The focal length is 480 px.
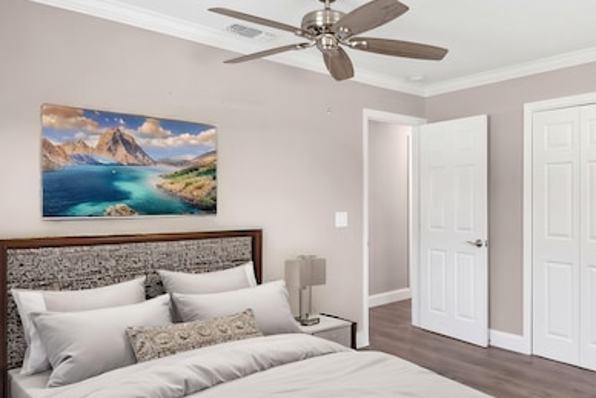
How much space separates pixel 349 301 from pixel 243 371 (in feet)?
7.41

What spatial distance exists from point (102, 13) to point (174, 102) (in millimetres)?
666

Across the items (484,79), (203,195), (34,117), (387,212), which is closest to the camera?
(34,117)

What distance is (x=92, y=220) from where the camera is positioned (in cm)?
315

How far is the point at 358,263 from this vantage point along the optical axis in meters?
4.46

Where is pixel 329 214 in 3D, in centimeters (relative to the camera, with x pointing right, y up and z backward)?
(29, -14, -428)

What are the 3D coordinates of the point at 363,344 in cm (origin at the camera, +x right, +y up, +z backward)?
(62, -137, -446)

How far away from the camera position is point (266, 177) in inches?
153

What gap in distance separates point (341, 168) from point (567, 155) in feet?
6.36

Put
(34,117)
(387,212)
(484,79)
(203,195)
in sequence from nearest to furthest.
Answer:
(34,117)
(203,195)
(484,79)
(387,212)

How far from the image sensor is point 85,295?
2814mm

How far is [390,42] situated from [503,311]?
119 inches

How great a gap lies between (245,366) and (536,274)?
9.64 ft

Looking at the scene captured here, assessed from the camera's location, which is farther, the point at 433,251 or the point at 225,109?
the point at 433,251

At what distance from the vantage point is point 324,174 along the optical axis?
4.25 m

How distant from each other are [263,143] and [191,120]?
61 cm

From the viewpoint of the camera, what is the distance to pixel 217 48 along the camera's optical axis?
3.64 metres

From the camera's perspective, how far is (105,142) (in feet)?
10.4

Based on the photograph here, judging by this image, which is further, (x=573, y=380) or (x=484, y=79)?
(x=484, y=79)

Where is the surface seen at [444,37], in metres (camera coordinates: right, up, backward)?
(1.10, 1.20, -3.51)

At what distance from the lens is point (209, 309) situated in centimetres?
288

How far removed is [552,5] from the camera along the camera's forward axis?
9.38 ft
